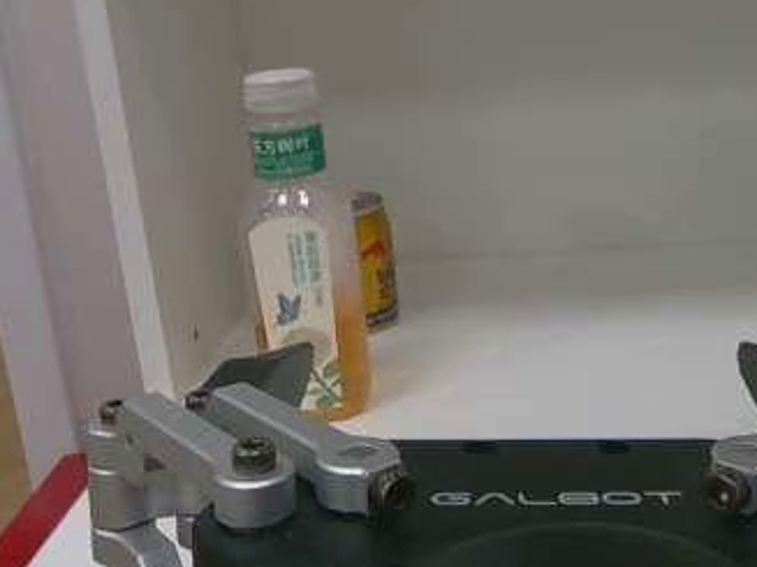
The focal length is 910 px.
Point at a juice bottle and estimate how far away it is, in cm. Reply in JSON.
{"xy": [299, 221], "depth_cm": 50.0}
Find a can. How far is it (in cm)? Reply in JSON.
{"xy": [371, 221], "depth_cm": 62.9}
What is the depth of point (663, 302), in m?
0.663
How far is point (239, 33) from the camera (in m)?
0.735
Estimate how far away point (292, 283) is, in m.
0.505
